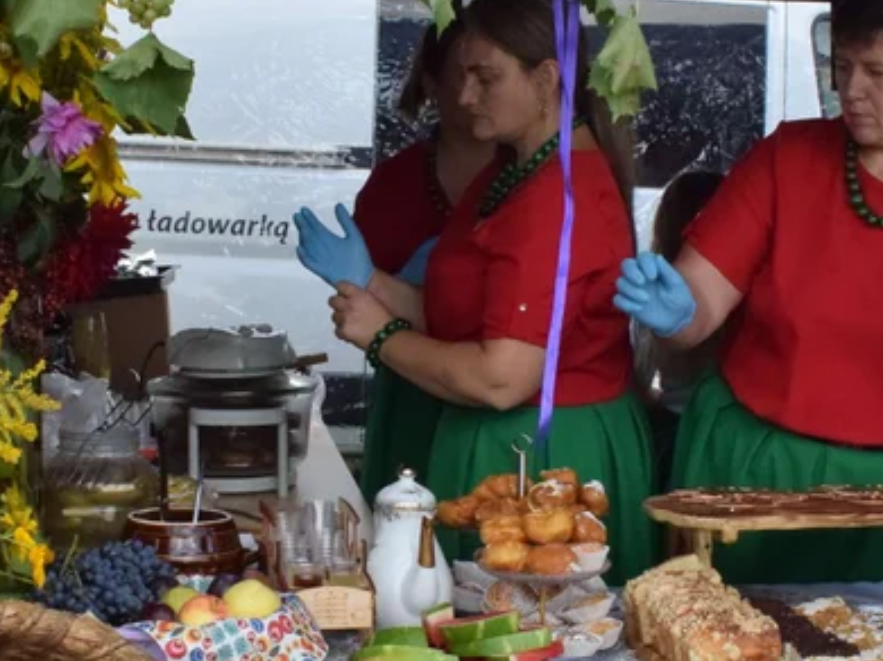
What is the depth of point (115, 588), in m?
2.543
